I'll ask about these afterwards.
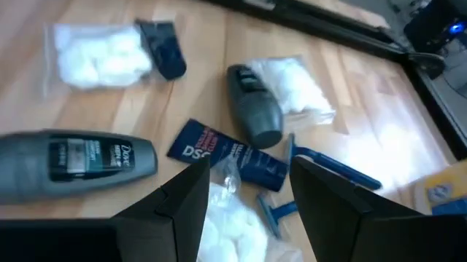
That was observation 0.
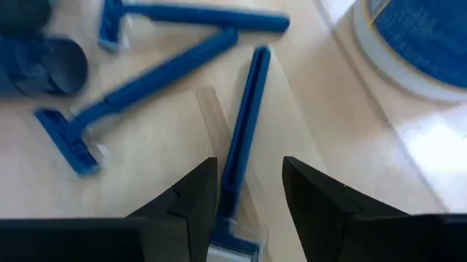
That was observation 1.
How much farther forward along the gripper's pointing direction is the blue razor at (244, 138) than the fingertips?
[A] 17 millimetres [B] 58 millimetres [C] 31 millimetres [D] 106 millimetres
[A] 17 millimetres
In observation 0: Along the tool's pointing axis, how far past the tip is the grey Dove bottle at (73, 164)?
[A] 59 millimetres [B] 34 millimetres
[B] 34 millimetres
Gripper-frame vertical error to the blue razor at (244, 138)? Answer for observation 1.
Up 8 millimetres
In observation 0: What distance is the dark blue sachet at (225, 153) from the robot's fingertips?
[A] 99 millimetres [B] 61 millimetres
[A] 99 millimetres
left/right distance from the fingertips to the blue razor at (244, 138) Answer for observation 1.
Left 4 millimetres
